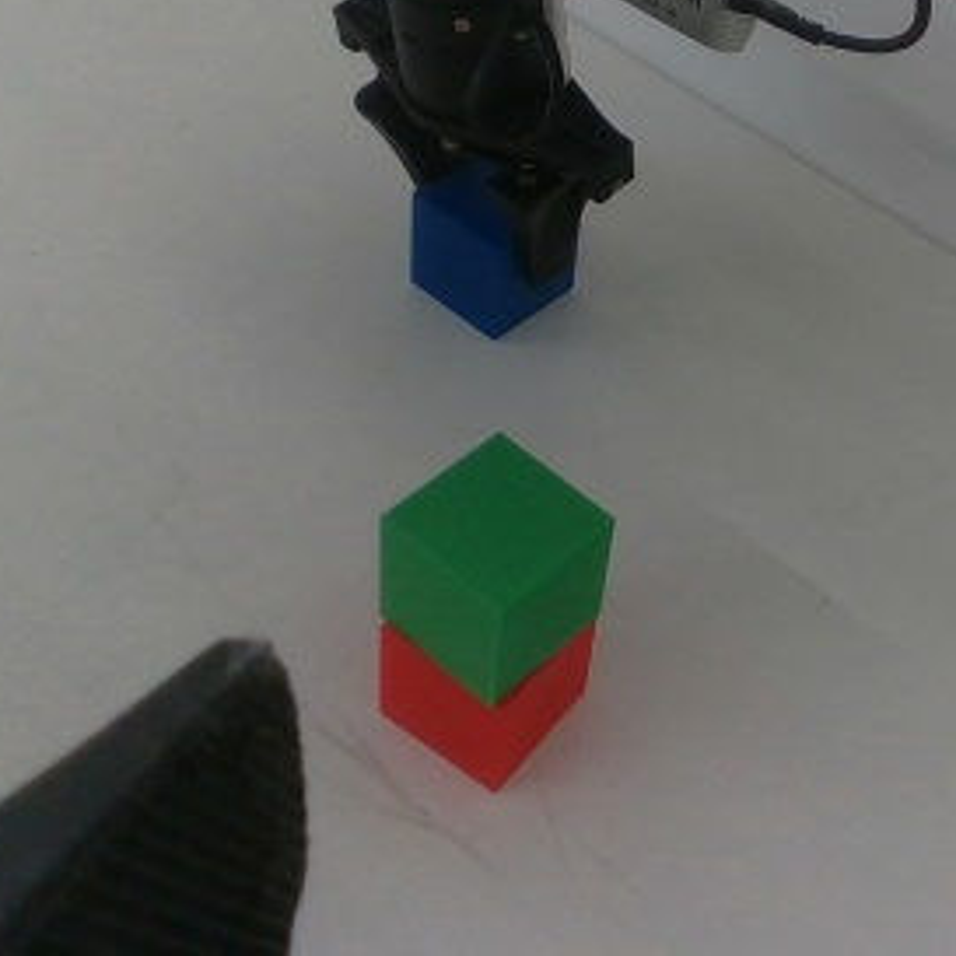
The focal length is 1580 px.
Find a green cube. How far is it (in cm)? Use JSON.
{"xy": [499, 537], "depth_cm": 46.5}
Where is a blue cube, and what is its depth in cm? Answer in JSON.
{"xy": [467, 271], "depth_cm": 64.7}
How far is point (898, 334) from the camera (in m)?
0.701
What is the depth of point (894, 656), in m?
0.585
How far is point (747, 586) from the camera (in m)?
0.596
